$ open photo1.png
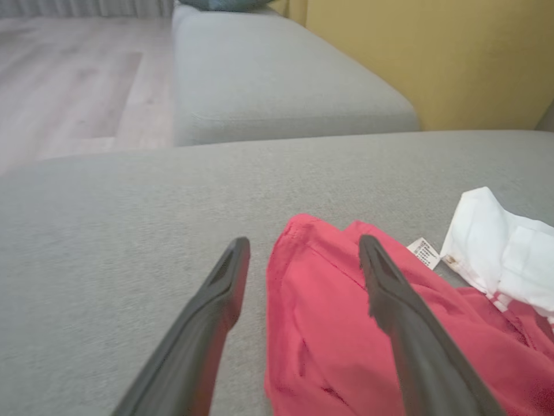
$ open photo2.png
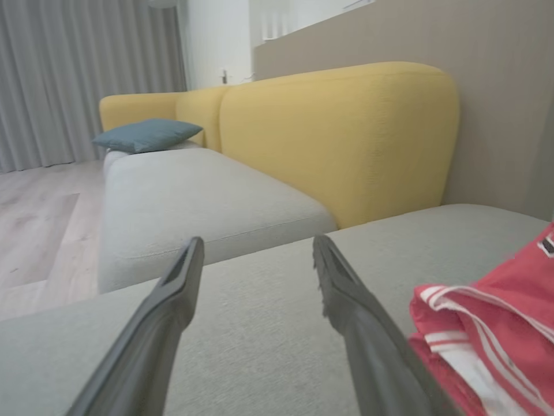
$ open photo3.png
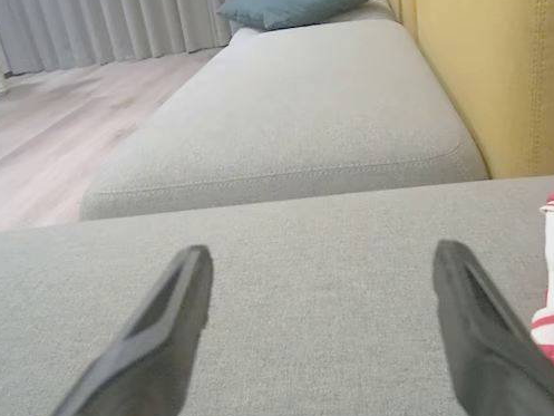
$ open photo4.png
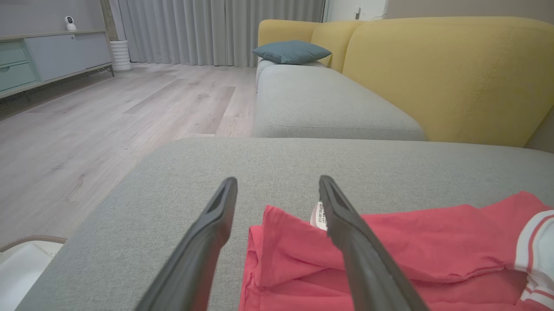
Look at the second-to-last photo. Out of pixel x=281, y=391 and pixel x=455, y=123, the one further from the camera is pixel x=455, y=123.
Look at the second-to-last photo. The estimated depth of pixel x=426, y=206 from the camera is 45.9 cm.
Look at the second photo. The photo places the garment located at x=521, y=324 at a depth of 22.6 cm.
